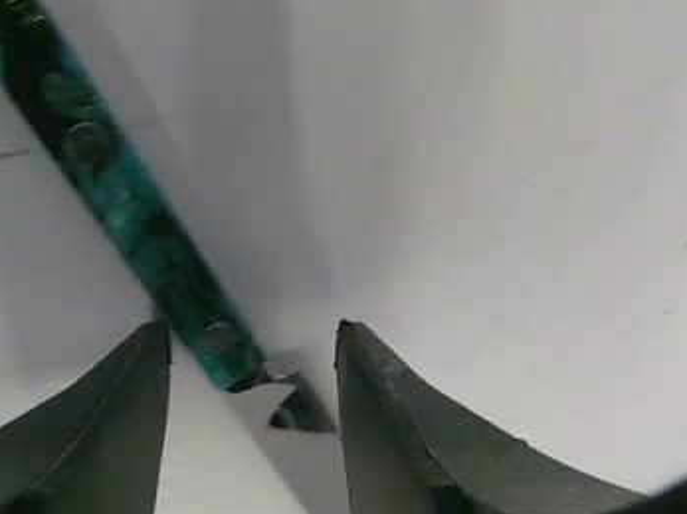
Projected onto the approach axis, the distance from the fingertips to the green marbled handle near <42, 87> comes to 1cm.
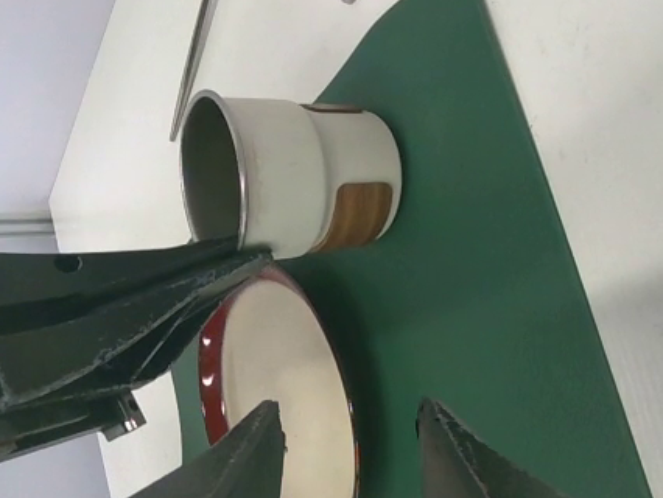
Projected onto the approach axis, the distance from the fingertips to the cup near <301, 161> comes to 13cm.
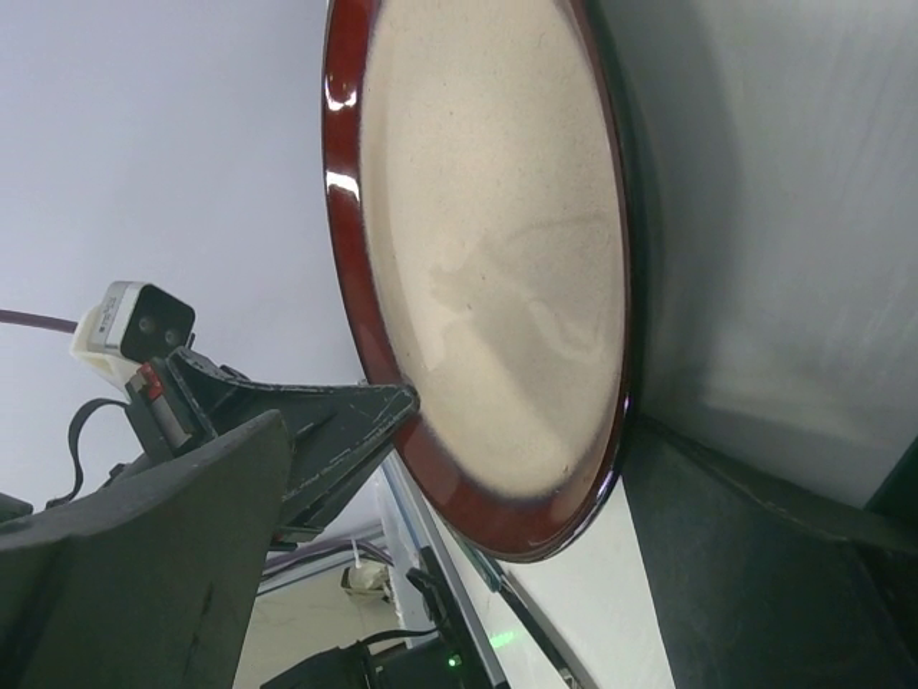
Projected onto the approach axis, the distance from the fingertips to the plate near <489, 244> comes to 6cm.
